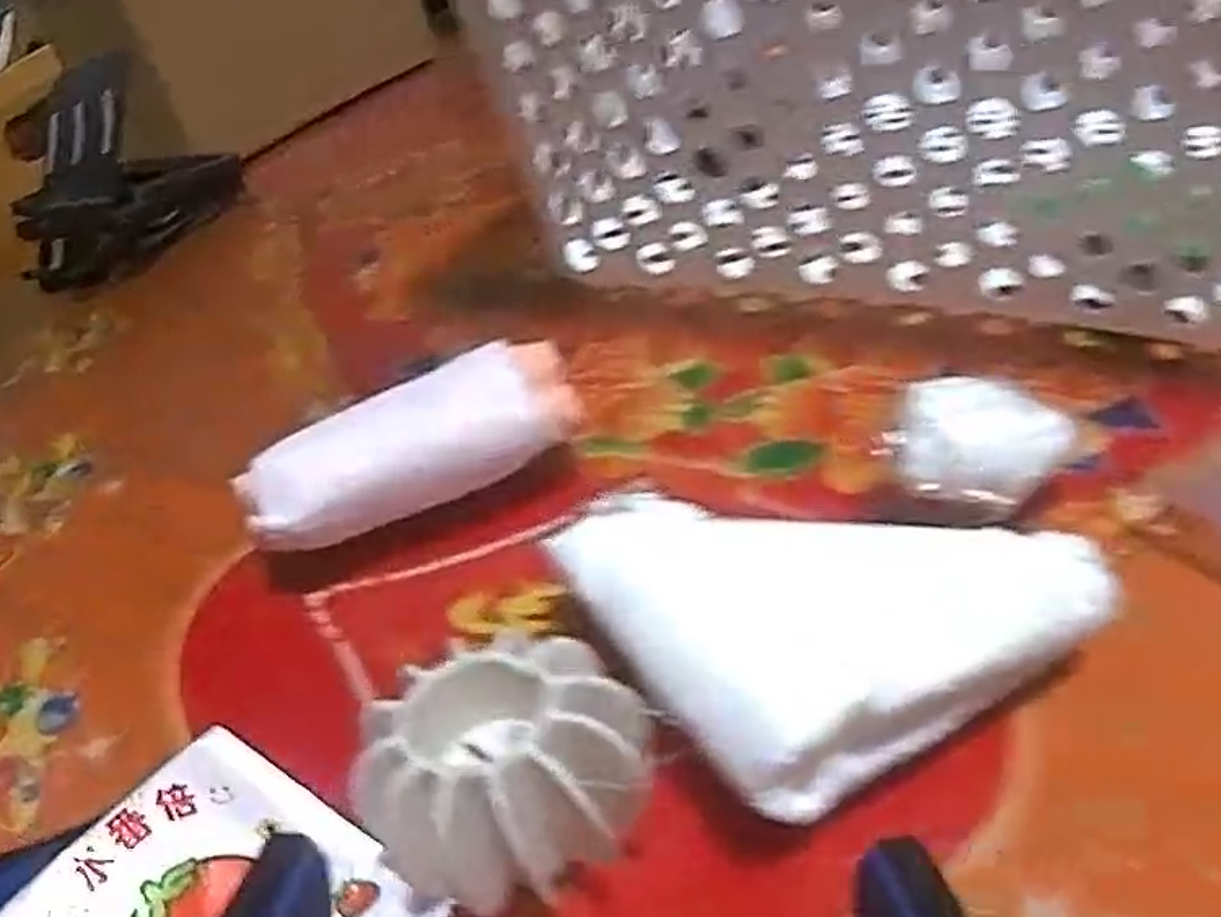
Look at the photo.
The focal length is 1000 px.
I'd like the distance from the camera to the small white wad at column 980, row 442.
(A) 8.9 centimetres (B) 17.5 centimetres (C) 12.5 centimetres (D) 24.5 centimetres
B
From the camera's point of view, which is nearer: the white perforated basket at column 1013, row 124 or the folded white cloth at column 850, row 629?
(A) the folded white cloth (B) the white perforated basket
A
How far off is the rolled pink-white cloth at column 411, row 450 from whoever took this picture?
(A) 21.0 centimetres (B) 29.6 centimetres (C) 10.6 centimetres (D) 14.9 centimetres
A
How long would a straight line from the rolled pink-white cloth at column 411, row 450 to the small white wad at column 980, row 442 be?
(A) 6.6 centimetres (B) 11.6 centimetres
B
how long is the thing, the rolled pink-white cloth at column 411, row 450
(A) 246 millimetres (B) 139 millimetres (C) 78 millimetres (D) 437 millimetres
C
